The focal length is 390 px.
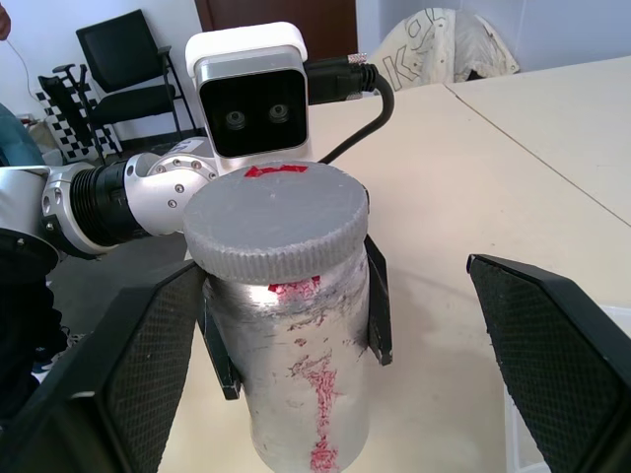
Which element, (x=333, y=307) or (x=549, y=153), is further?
(x=549, y=153)

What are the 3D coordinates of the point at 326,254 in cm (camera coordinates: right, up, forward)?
(0.4, -0.5, 9.0)

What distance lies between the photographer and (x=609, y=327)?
64 mm

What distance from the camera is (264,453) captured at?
0.436 ft

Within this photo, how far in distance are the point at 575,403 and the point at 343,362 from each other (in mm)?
60

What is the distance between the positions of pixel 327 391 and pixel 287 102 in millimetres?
107

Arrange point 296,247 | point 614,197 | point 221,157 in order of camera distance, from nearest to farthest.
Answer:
point 296,247 < point 221,157 < point 614,197

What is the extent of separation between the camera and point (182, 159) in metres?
0.242

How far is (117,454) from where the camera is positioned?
58 mm

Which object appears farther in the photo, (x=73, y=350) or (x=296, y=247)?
(x=296, y=247)

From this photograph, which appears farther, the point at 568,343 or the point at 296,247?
the point at 296,247

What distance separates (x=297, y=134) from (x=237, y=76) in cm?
3.5

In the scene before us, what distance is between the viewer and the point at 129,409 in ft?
0.199

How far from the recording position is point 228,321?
10.4 centimetres

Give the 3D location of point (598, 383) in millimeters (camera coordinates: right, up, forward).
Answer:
(44, -23, 59)

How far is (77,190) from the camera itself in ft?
0.837

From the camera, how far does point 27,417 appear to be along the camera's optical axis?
51mm

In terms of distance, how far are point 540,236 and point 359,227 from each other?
1.005 ft

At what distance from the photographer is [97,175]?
25.9 cm

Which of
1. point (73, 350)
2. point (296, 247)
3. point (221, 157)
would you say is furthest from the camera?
point (221, 157)

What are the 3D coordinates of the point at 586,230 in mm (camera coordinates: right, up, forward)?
(239, 4, 339)

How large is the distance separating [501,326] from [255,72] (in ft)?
0.379
